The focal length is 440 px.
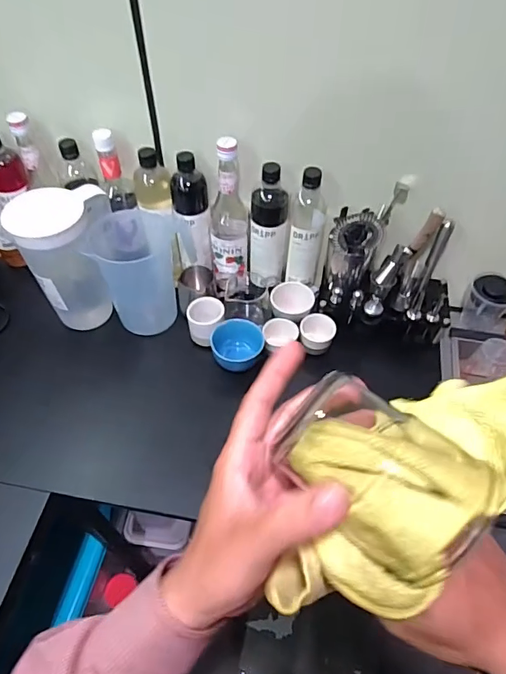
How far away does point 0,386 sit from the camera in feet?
2.702

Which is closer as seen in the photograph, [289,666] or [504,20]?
[504,20]

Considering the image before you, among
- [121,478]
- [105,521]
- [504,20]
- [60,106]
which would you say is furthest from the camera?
[105,521]

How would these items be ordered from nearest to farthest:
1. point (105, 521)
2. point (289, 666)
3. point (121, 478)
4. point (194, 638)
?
point (194, 638), point (121, 478), point (105, 521), point (289, 666)

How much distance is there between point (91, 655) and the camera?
10.36 inches

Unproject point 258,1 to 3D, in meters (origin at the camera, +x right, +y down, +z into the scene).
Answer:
(0.007, -0.506, 0.725)

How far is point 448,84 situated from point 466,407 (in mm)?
651

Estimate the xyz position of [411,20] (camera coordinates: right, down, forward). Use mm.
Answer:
(240, -475, 716)

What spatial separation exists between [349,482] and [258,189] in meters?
0.619

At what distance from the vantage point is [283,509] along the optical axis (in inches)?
8.15

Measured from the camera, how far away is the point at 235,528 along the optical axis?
0.757 ft

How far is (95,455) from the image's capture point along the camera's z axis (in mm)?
909

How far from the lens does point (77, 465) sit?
89.0 cm

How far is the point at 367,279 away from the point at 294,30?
0.410 m

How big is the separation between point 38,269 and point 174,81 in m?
0.365

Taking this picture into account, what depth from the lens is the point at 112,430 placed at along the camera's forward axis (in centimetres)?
92.9

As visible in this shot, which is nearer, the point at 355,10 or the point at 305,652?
the point at 355,10

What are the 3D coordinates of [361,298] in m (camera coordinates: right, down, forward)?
(0.193, -0.065, 0.799)

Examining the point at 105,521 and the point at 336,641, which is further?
the point at 336,641

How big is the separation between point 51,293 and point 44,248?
0.322 feet

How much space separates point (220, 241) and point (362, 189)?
0.266 metres

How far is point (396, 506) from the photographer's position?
0.734 ft

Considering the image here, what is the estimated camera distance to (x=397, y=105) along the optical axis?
0.760 m
